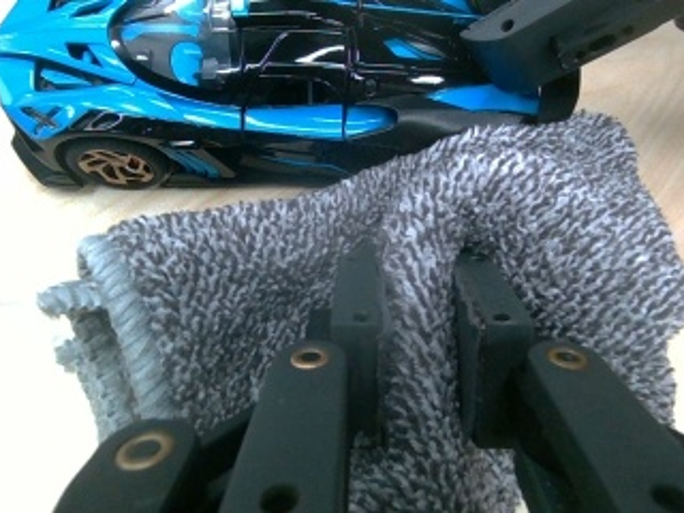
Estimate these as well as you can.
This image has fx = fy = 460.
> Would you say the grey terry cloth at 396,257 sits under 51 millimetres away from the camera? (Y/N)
N
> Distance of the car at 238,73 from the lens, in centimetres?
11 centimetres
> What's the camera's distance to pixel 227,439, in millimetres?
66 millimetres
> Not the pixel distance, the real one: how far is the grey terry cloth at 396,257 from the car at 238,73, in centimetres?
6 centimetres
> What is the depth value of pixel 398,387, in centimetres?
7 centimetres
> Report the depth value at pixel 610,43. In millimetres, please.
101 millimetres
